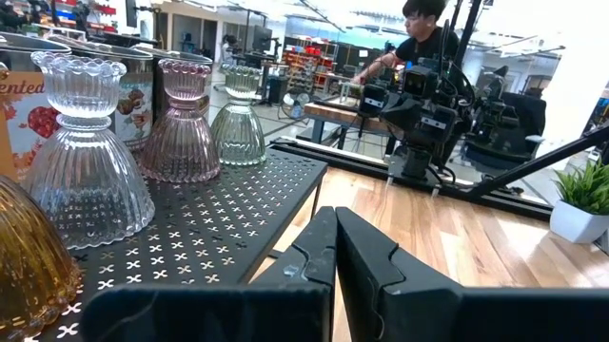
Operator: Based on this photo, what's the distance between the spot at pixel <384, 32> and the spot at pixel <539, 258> in m? Return JSON.
Robot: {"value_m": 3.55}
Operator: Based on this photo, what's the distance between the spot at pixel <492, 188> and the spot at pixel <558, 47> in m? Return JSON.
Robot: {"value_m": 3.68}
Operator: Based on this photo, what's the distance between the spot at pixel <570, 104> and the spot at pixel <567, 115> in m? Return JSON.
Robot: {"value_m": 0.11}
Operator: Which one is closer up, the spot at pixel <539, 258> or the spot at pixel <492, 188>? Return JSON.
Robot: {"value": "spot at pixel <539, 258>"}
Operator: i need the depth for the spot at pixel <570, 104>
Give it in m. Return JSON.
Robot: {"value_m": 3.19}
